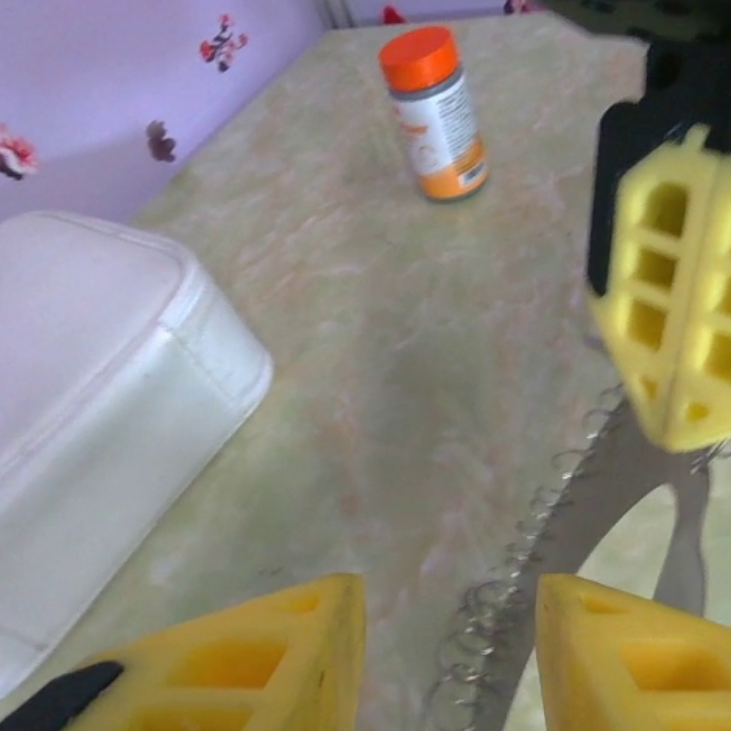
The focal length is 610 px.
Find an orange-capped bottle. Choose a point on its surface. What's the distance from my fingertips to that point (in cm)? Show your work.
Where the fingertips would meet: pixel (448, 565), depth ≈ 9.5 cm
Orange-capped bottle: pixel (421, 69), depth ≈ 38.8 cm
Forward = object depth − fingertip depth = 38.8 − 9.5 = 29.3 cm
Right of the fingertips ≈ -1.4 cm
Down from the fingertips ≈ -22.4 cm
Total distance = √(forward² + right² + down²) = √(29.3² + (-1.4)² + (-22.4)²) = 36.9 cm
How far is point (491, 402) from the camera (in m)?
0.34
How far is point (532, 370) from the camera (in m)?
0.34
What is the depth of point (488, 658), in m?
0.26
